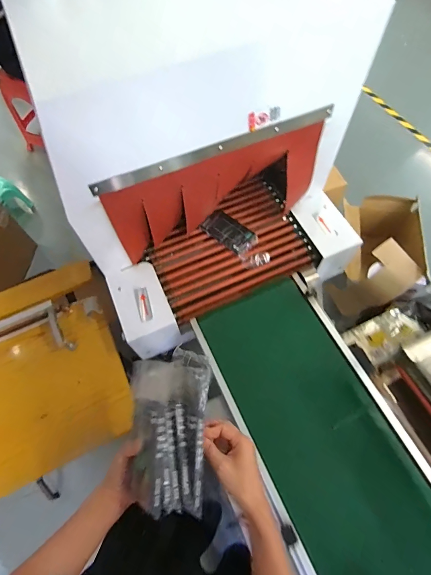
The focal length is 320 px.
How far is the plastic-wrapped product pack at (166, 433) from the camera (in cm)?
46.1
